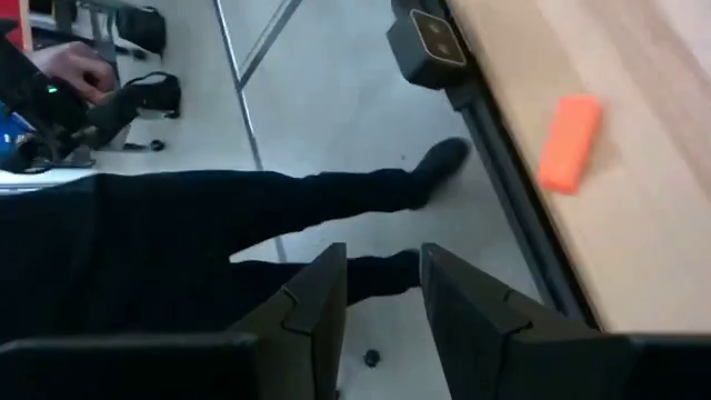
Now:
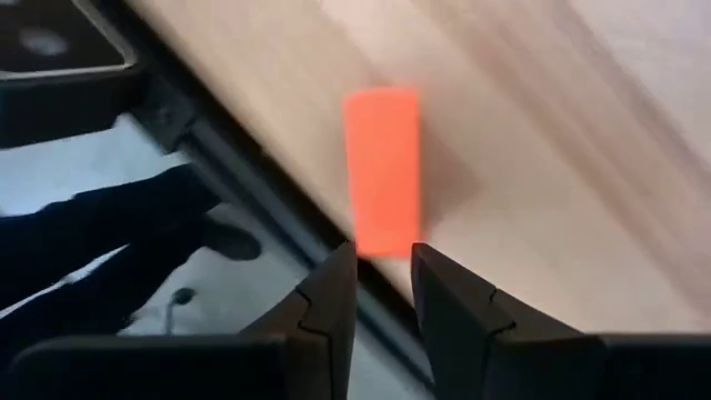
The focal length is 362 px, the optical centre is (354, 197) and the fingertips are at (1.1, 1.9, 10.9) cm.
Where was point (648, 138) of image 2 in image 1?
out of view
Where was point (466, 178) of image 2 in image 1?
[615, 153]
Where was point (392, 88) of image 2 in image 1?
[587, 96]
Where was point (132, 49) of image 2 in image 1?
[465, 57]
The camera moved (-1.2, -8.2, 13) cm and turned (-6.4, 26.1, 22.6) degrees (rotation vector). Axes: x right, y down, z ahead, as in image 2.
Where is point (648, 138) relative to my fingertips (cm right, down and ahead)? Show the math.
In image 1: out of view, so can't triangulate
Depth by eye: about 9.8 cm
Right of the camera = (x - centre x) * depth / focal length = (648 - 354) * 9.8 / 362 = 8.0 cm
Down from the camera = (y - centre y) * depth / focal length = (138 - 197) * 9.8 / 362 = -1.6 cm
Offset = (right, down, depth) - fingertips = (8.0, -1.6, 9.8) - (1.1, 1.9, 10.9) = (6.9, -3.5, -1.1) cm
Would the fingertips close on that exact spot? no
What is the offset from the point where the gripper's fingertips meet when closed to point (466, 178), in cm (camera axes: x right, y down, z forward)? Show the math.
In image 1: (615, 153)
Lens distortion: small
Without the rotation = (615, 153) rotated by (6.4, -26.1, -22.6) degrees = (386, 68)
Disparity in y = 68 - 178 = -110 px
Pixels from centre = 68 - 197 = -129 px
Depth = (focal length * move down - pixels from centre * move ahead) / disparity = (362 * (-8.2) - (-129) * 13) / (-110) = (-2968.4 - (-1677)) / (-110) = -1291.4 / (-110) = 11.7 cm
Right of the camera = (x - centre x) * depth / focal length = (466 - 354) * 11.7 / 362 = 3.6 cm
Down from the camera = (y - centre y) * depth / focal length = (178 - 197) * 11.7 / 362 = -0.6 cm
Offset = (right, down, depth) - fingertips = (3.6, -0.6, 11.7) - (1.1, 1.9, 10.9) = (2.5, -2.5, 0.8) cm
Would the fingertips close on that exact spot? no
